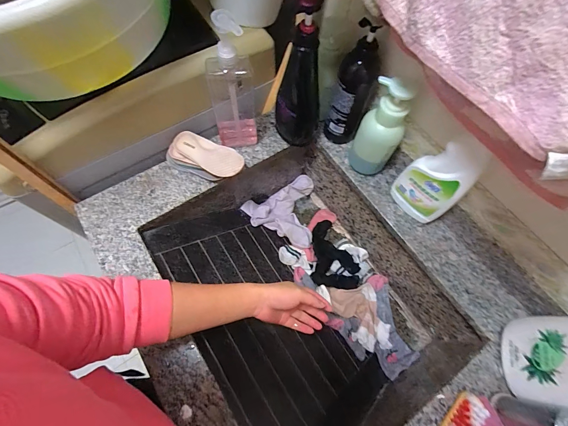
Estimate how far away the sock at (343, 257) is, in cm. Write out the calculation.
Edge pixels: (327, 219), (327, 287)
Real size ≈ 16.3 cm
Apparent size = 287 − 219 = 68 px
Focal length ≈ 290 px
Distance = focal length × real size ÷ apparent size = 290 × 16.3 ÷ 68 = 69.5 cm
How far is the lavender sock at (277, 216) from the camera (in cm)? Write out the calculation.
Edge pixels: (301, 174), (301, 249)
Real size ≈ 19.0 cm
Apparent size = 249 − 174 = 75 px
Distance = focal length × real size ÷ apparent size = 290 × 19.0 ÷ 75 = 73.5 cm
